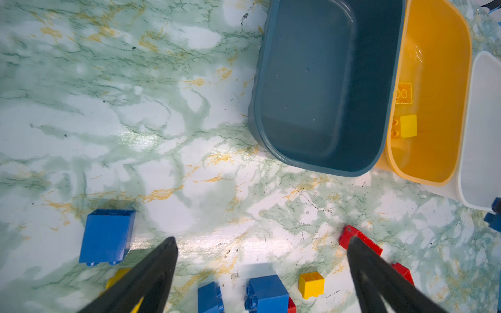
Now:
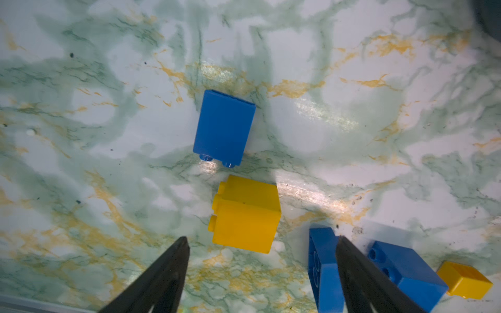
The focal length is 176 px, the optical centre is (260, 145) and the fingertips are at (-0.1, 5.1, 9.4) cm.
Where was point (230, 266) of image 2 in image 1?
out of view
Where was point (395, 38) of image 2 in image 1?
[220, 154]
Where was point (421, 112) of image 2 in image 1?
[248, 187]
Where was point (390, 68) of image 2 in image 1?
[222, 169]
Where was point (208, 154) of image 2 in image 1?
[93, 260]
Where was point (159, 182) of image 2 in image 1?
[44, 301]
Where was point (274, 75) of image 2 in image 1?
[146, 189]
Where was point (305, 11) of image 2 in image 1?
[161, 150]
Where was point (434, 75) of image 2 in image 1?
[248, 168]
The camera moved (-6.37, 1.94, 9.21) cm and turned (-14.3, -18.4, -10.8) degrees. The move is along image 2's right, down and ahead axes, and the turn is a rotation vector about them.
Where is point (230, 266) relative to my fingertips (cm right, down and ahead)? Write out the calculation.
In image 1: out of view, so can't triangulate
Depth ≈ 16.3 cm
Right of the camera ≈ -2.9 cm
Down from the camera ≈ 10.6 cm
Offset = (right, down, depth) - fingertips = (-2.9, 10.6, 16.3) - (-0.1, 5.1, 9.4) = (-2.8, 5.5, 6.9) cm
Between the fingers? no
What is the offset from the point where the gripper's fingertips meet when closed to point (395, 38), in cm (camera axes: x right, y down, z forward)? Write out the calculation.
In image 1: (220, 154)
Lens distortion: small
Corrected for the turn = (220, 154) rotated by (14.3, 18.4, 10.8) degrees = (280, 107)
Disparity in x = 280 - 395 = -115 px
Pixels from centre = 280 - 260 = 20 px
Depth = (focal length × move right - pixels from centre × move ahead) / disparity = (176 × (-6.37) - 20 × 9.21) / (-115) = (-1121.12 - 184.2) / (-115) = -1305.32 / (-115) = 11.4 cm
Right of the camera ≈ 8.8 cm
Down from the camera ≈ -6.6 cm
Offset = (right, down, depth) - fingertips = (8.8, -6.6, 11.4) - (-0.1, 5.1, 9.4) = (8.9, -11.7, 2.0) cm
Between the fingers? no
